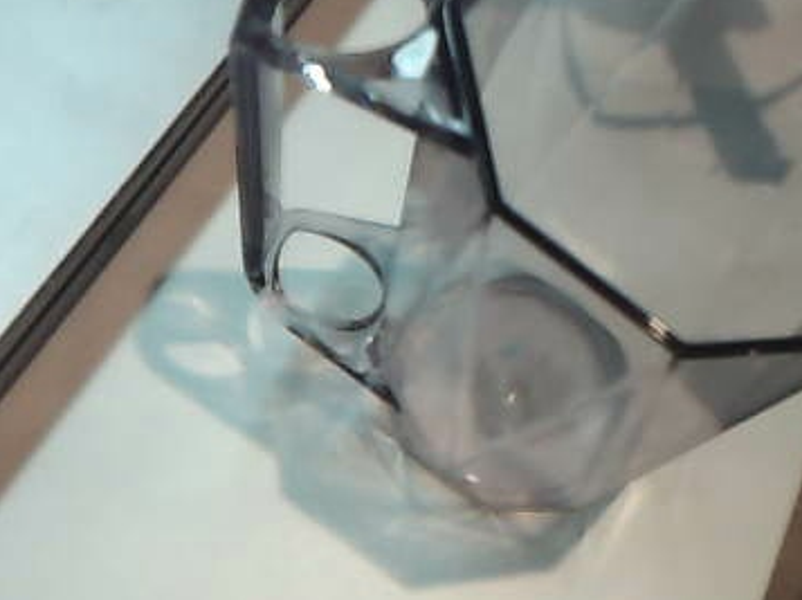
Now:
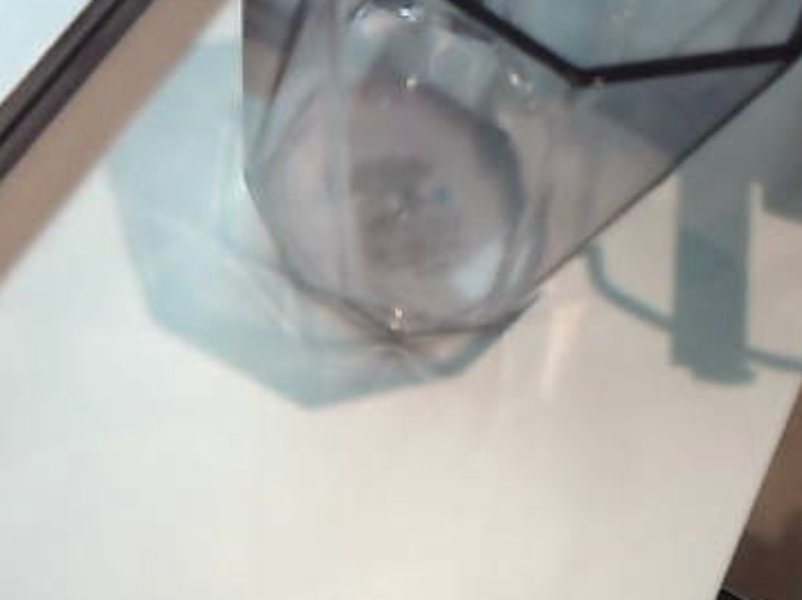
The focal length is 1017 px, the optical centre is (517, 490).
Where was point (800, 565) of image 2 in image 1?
out of view
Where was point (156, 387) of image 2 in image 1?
[186, 533]
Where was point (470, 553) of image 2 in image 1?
out of view
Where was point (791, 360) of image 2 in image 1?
[787, 471]
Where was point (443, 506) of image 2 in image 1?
out of view
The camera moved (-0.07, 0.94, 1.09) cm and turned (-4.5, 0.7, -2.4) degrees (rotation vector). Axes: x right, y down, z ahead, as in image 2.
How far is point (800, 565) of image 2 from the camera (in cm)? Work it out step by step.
Match in image 1: out of view, so can't triangulate
Depth ≈ 104.3 cm
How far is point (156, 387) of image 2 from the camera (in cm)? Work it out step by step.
Match in image 1: (186, 533)
Lens distortion: small
Without the rotation = (186, 533) rotated by (4.5, -0.7, 2.4) degrees = (172, 439)
Disparity in y = 439 - 387 = 52 px
Pixels from centre = 439 - 490 = -51 px
Depth = (focal length · move down - pixels from centre · move ahead) / disparity = (1017 · 0.94 - (-51) · 1.09) / 52 = (955.98 - (-55.59)) / 52 = 1011.57 / 52 = 19.5 cm
